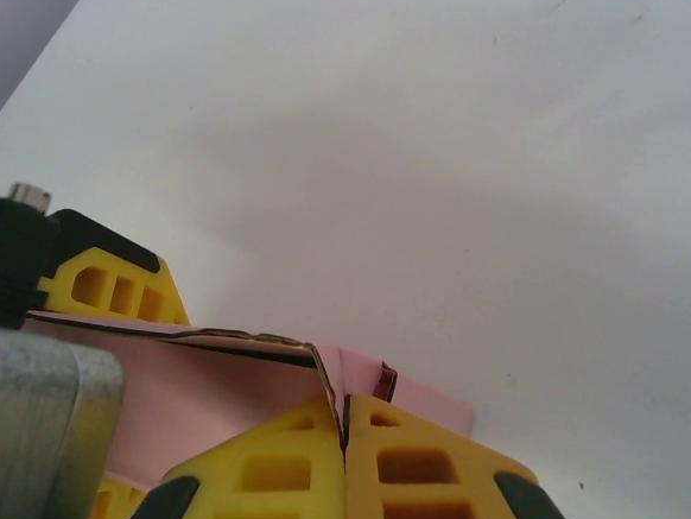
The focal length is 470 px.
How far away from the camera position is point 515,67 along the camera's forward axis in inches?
9.48

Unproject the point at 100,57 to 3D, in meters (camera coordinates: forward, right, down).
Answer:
(0.435, -0.235, -0.194)

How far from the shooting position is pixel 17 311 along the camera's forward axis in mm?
92

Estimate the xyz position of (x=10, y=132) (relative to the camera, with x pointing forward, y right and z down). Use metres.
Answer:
(0.449, -0.332, -0.126)

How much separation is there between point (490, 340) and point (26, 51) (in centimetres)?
65.7

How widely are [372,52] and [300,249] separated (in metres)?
0.14

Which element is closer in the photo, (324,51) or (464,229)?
(464,229)

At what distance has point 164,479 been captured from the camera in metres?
0.07

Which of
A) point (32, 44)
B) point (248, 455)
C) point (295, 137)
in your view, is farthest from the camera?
point (32, 44)

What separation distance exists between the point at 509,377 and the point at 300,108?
0.20m

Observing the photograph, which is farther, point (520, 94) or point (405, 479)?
point (520, 94)

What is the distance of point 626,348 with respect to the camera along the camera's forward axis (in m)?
0.17

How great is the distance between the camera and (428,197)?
0.23 metres

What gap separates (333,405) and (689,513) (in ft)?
0.46

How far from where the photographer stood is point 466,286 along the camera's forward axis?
206 millimetres

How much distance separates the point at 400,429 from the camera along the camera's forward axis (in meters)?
0.08

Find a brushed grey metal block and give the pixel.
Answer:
(25, 429)

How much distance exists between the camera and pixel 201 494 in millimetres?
61
